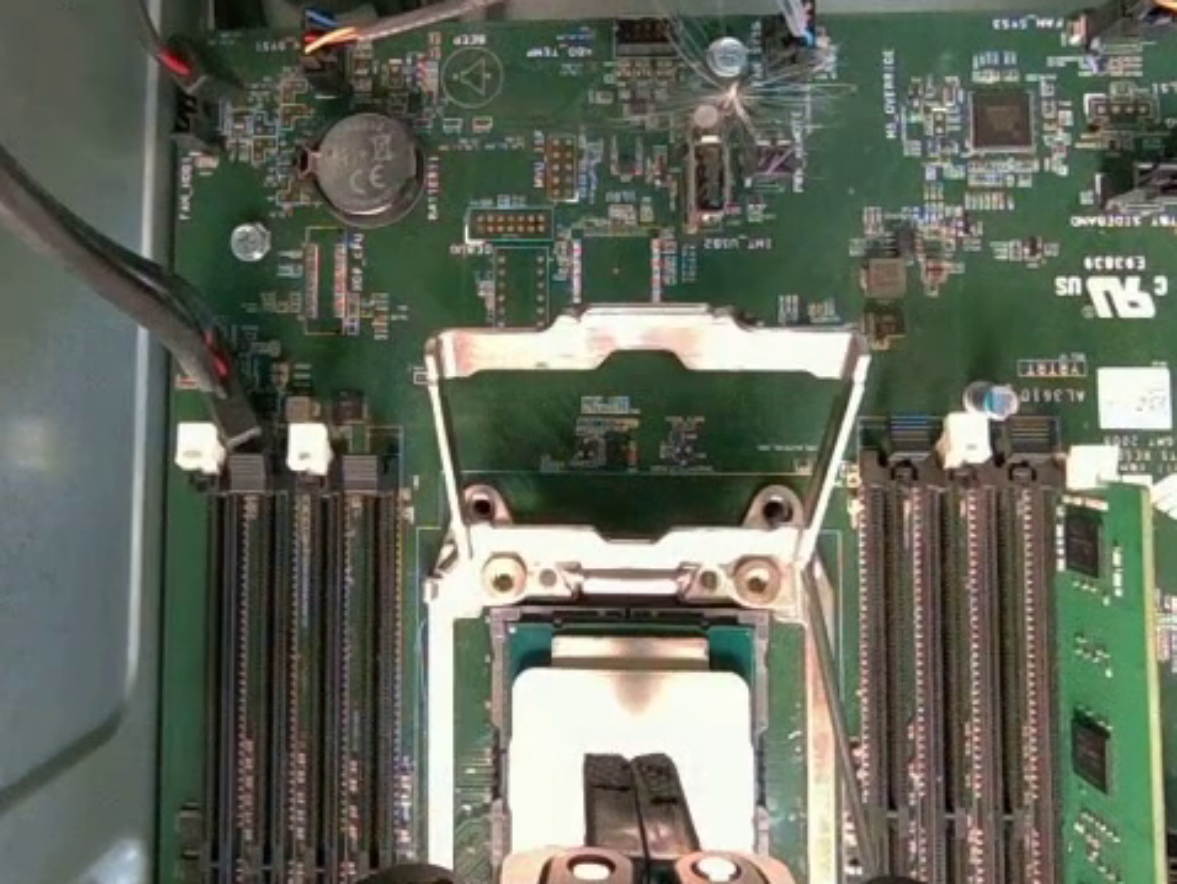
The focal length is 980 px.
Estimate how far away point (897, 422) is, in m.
0.17
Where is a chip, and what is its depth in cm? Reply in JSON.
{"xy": [1000, 112], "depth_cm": 18.7}
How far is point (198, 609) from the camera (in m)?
0.19
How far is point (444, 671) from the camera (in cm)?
18.5
